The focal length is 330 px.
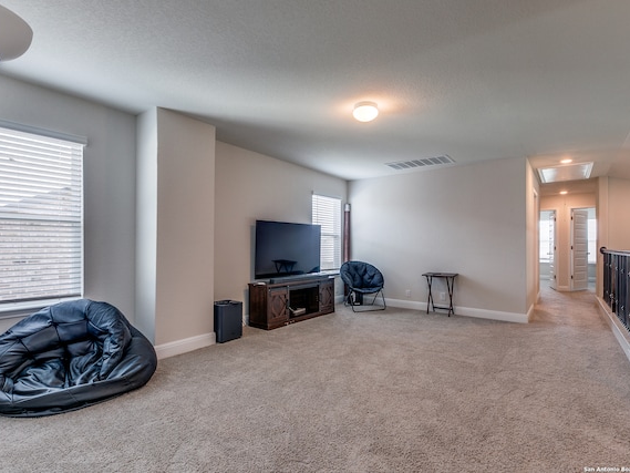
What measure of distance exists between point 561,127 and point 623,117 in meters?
0.51

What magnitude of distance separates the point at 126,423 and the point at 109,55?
2491 mm

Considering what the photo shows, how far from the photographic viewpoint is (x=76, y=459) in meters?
1.80

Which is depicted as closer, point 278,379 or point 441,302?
point 278,379

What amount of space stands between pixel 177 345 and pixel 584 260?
9.29 meters

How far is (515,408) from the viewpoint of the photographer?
227 centimetres

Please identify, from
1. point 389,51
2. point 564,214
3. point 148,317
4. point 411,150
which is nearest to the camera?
point 389,51

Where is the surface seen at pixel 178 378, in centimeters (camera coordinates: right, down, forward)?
(-114, 119, 284)

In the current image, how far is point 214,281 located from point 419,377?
266 centimetres

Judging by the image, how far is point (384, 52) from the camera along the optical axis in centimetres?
229

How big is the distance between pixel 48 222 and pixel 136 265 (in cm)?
84

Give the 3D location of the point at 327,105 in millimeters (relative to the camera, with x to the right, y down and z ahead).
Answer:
(120, -1248, 3193)

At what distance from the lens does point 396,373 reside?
2.89 metres

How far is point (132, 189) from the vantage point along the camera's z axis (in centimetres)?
355

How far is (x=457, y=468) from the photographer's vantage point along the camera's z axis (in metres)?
1.67

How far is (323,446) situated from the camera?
187 cm

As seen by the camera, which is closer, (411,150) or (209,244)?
(209,244)

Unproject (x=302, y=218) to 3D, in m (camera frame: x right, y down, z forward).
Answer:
(-0.20, -0.30, 5.68)

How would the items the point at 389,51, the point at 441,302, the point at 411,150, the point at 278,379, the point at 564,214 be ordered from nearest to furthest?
1. the point at 389,51
2. the point at 278,379
3. the point at 411,150
4. the point at 441,302
5. the point at 564,214

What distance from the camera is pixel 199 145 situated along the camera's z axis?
12.3ft

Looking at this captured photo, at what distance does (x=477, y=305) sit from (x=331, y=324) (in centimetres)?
234

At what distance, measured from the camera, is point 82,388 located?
2.37m

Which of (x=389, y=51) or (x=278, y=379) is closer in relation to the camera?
(x=389, y=51)
